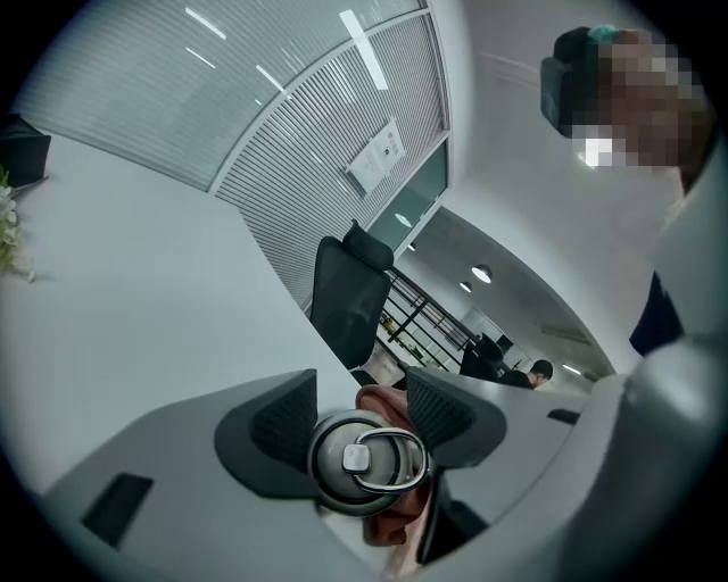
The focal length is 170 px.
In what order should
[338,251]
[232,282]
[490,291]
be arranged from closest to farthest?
[232,282] → [338,251] → [490,291]

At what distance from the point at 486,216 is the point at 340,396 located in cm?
271.4

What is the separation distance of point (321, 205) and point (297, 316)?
34.64 inches

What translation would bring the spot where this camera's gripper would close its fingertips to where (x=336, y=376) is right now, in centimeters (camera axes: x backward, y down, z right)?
(-16.5, 10.0, -5.2)

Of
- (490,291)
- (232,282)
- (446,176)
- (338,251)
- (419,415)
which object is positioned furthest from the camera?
(490,291)

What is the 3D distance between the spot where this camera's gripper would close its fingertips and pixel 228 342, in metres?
0.20

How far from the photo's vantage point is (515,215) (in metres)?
1.80

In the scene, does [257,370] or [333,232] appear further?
[333,232]

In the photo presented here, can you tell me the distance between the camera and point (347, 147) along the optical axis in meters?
0.81

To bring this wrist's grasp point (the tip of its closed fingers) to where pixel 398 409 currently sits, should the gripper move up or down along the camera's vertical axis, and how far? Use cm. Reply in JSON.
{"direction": "down", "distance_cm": 6.6}

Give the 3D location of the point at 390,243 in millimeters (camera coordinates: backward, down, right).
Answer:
(-2031, -538, 352)

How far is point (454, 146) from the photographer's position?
1406 millimetres

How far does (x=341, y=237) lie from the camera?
4.374 ft

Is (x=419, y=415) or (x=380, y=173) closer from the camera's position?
(x=419, y=415)

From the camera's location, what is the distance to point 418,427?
76 millimetres

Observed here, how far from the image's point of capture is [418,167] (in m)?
1.31

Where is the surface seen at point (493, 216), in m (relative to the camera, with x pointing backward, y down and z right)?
(-1.932, -0.987, 1.807)

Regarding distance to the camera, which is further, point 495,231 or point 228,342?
point 495,231

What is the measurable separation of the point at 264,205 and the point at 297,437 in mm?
960

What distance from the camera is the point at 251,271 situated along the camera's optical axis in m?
0.36

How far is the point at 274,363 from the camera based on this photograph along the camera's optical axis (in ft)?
0.72

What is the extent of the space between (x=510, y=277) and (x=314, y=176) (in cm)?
480.2

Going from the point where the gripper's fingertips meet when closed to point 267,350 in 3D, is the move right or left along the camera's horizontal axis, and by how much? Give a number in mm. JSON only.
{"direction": "left", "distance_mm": 146}

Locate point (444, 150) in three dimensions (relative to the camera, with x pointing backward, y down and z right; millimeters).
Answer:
(-1423, -1449, 867)

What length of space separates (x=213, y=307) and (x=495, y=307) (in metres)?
5.26

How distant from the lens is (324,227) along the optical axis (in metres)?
1.15

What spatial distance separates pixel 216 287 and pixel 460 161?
8.621ft
